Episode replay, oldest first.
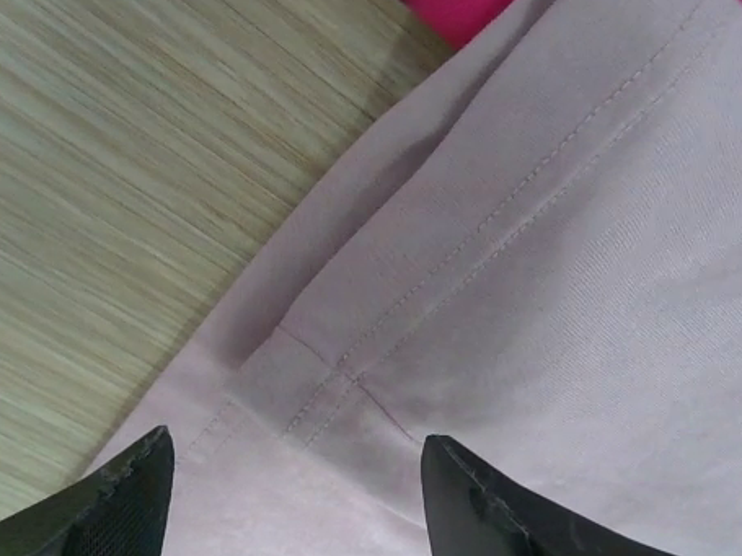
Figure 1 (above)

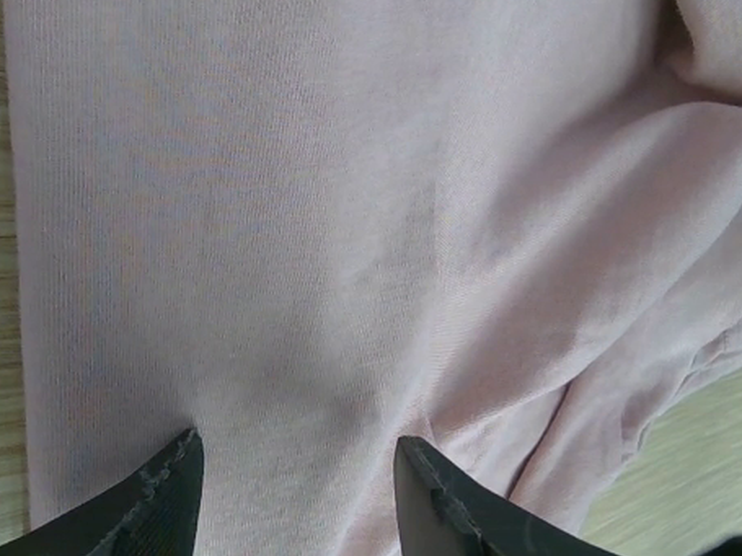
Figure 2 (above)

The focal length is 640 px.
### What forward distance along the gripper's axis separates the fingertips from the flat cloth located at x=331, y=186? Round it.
roughly 4 centimetres

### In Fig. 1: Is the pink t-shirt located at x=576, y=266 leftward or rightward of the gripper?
right

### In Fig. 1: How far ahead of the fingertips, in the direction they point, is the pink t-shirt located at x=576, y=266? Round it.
roughly 4 centimetres

